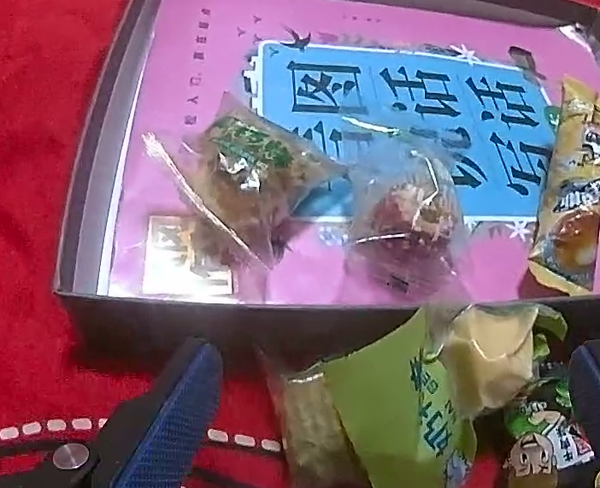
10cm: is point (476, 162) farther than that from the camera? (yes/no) yes
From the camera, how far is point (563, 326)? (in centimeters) 16.5cm
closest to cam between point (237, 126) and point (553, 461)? point (553, 461)
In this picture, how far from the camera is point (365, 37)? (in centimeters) 28.3cm
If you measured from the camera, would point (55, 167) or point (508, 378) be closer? point (508, 378)
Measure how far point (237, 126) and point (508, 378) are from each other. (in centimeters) 12.5cm
